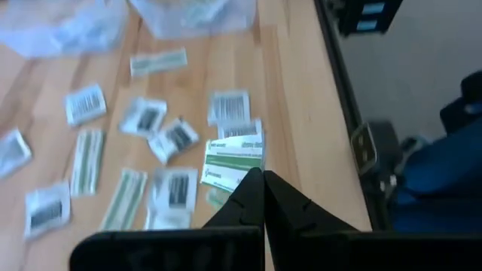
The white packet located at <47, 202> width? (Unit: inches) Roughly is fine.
about 2 in
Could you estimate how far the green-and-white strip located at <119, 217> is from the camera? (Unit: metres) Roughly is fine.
about 0.28 m
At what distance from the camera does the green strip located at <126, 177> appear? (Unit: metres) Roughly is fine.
about 0.30 m
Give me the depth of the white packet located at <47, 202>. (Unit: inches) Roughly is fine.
about 12 in
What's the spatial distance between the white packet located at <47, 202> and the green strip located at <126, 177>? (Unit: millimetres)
about 98 mm
